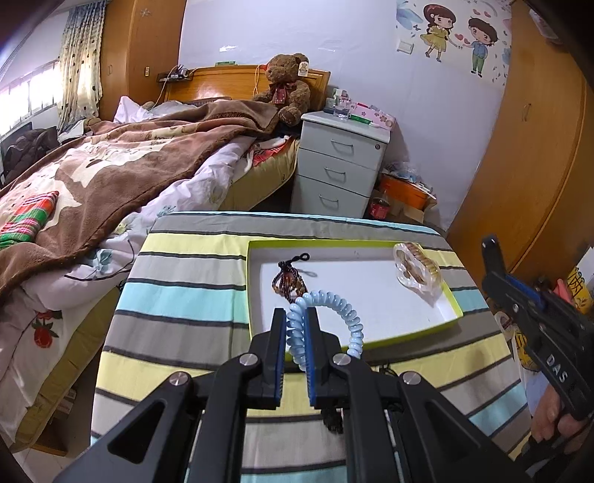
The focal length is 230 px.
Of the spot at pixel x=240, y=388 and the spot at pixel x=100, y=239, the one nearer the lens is the spot at pixel x=240, y=388.
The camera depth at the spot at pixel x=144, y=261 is 273 millimetres.
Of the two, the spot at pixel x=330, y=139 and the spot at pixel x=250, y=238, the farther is the spot at pixel x=330, y=139.
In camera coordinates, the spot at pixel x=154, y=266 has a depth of 269 millimetres.
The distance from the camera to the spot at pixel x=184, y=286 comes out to 257 millimetres.
